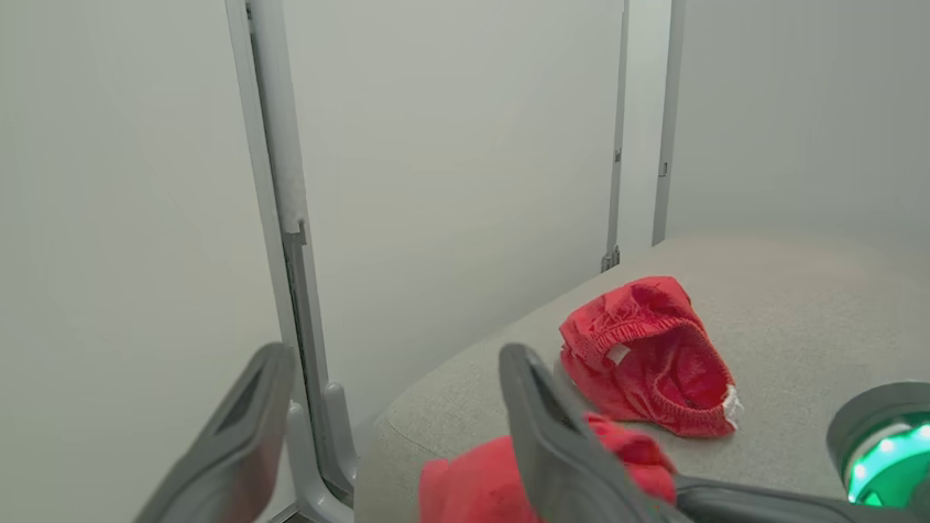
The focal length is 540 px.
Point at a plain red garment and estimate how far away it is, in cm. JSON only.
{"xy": [639, 358], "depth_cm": 45.8}
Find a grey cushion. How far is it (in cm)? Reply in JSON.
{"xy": [835, 317], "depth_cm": 61.9}
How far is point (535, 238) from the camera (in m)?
1.225
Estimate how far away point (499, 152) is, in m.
1.048
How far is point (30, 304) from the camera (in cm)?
51.0
